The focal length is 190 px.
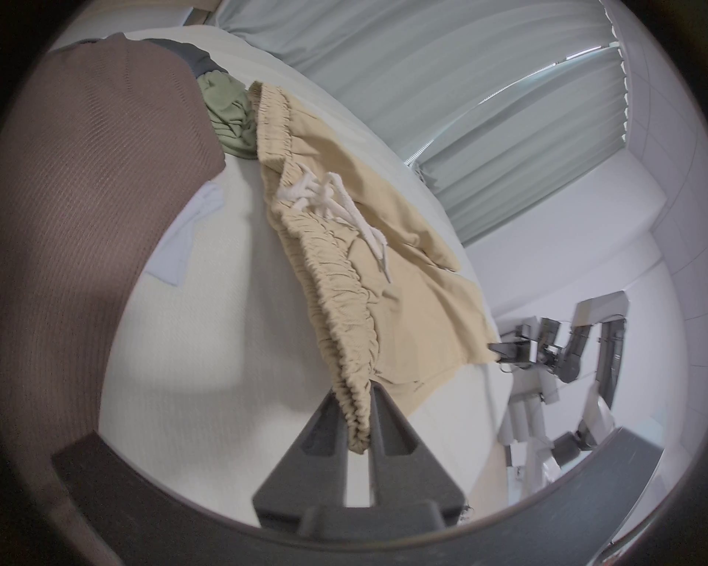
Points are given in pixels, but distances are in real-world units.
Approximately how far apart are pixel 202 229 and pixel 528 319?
2.828 m

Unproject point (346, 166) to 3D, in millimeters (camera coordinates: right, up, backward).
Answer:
(-7, 110, -165)

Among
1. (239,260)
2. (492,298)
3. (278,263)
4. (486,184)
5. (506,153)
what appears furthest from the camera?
(492,298)

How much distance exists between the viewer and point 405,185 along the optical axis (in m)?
0.658

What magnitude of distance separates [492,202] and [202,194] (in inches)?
82.44

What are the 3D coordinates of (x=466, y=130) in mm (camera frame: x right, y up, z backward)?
(749, 1013, -937)

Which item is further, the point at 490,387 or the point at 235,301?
the point at 490,387

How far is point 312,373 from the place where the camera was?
0.117 m

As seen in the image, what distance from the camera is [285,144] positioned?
0.459ft

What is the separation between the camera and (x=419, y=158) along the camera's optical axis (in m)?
1.159

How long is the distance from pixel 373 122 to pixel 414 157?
0.383 metres

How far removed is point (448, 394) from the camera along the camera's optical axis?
235 millimetres

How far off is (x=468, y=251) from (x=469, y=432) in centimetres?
219.7

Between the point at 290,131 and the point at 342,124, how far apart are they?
0.492 metres

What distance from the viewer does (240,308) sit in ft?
0.340

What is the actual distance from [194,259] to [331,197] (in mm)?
98

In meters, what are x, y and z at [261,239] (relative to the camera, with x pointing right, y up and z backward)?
(-0.070, 0.033, -0.134)

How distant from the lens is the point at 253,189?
148 millimetres

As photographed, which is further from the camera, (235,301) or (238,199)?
(238,199)

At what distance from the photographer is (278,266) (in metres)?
0.136

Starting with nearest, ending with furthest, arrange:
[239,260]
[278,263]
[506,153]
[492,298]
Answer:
[239,260]
[278,263]
[506,153]
[492,298]

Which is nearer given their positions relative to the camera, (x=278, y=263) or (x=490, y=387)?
(x=278, y=263)

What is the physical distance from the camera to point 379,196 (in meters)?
0.194
